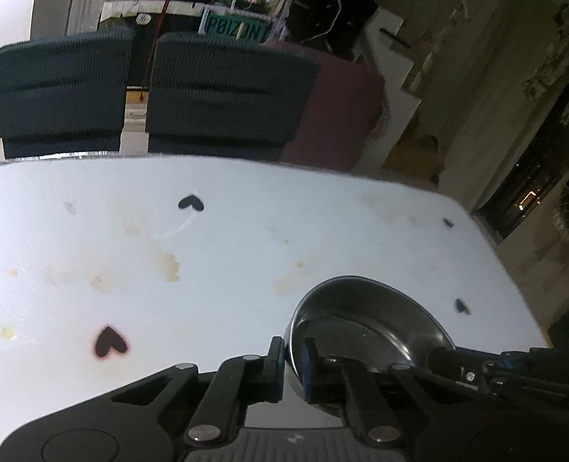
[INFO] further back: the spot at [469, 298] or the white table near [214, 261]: the spot at [469, 298]
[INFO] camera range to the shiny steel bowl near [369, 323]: 19.7 cm
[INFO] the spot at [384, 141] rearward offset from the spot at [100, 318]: 208.7 cm
